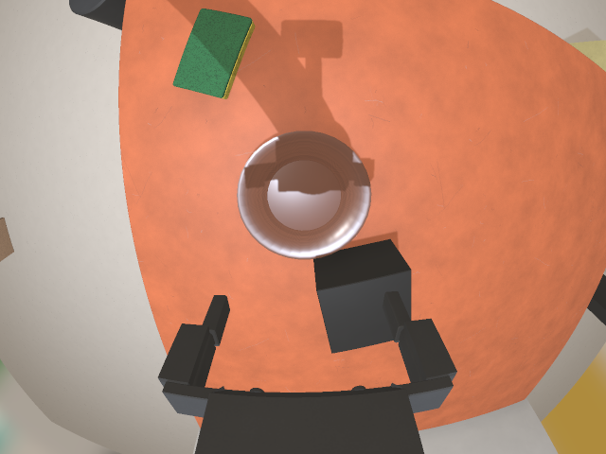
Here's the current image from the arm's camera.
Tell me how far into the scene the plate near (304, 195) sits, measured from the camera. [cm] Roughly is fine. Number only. 30
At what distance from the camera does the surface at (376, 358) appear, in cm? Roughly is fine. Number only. 42
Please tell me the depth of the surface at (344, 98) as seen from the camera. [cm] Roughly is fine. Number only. 27
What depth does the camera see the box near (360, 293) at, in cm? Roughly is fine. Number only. 27
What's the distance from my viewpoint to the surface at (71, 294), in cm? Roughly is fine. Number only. 141
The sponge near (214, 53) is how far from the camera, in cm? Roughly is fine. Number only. 23
